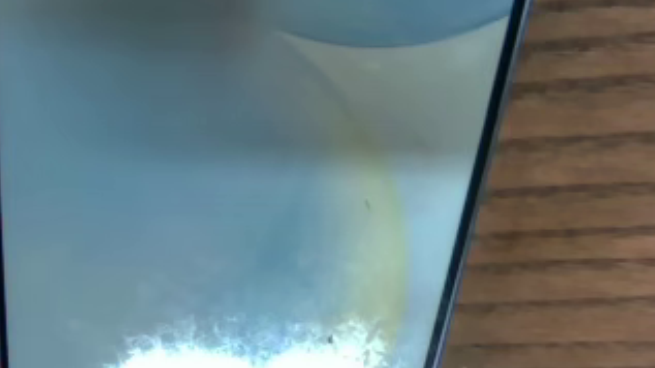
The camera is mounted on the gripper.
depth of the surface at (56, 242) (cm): 10.3
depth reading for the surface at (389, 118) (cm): 10.3
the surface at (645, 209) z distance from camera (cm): 12.3
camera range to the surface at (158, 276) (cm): 10.7
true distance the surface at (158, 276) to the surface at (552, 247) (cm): 6.8
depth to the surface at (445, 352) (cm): 12.8
